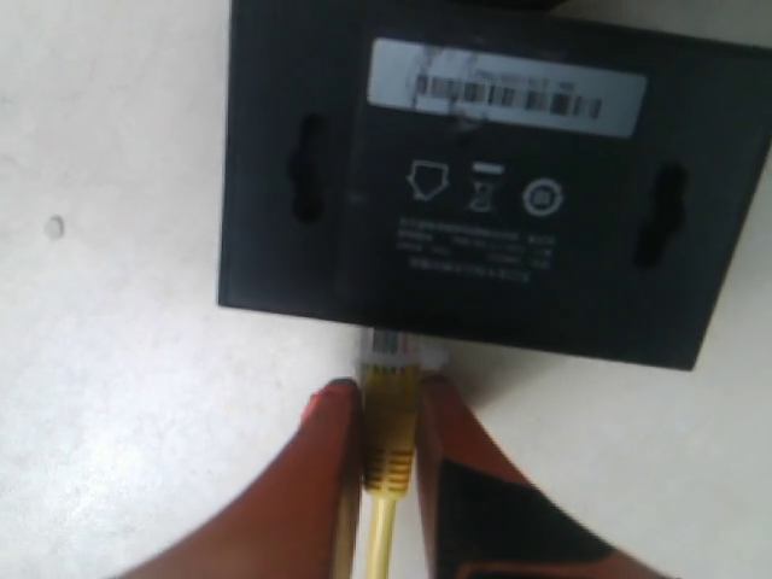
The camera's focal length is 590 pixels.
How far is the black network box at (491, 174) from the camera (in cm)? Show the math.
Physical size ≈ 8.0 cm
Edge pixels: (226, 138), (749, 209)
Apparent size = sqrt((749 - 226)^2 + (209 - 138)^2) = 528 px
Depth = focal length * physical size / apparent size = 590 * 8.0 / 528 = 8.9 cm
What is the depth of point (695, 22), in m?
0.11
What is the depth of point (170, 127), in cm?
11.3
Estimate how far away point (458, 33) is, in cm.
8.4
